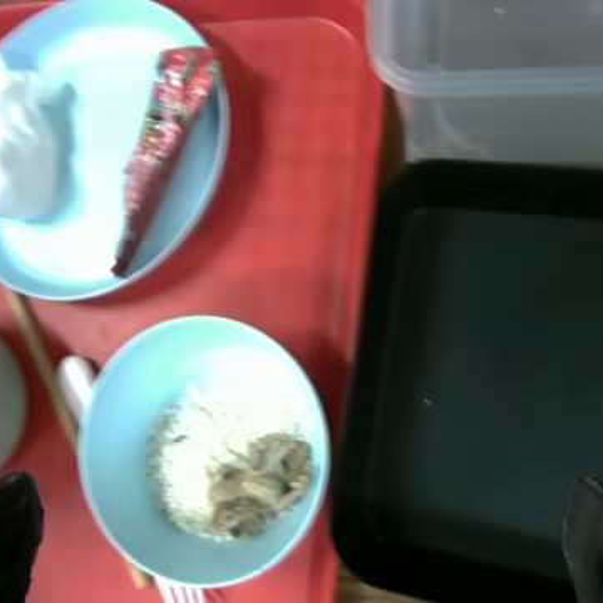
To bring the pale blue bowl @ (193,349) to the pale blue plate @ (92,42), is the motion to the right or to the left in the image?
Left
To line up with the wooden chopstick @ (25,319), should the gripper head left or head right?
Left
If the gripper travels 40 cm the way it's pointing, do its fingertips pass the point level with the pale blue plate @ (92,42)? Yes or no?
Yes
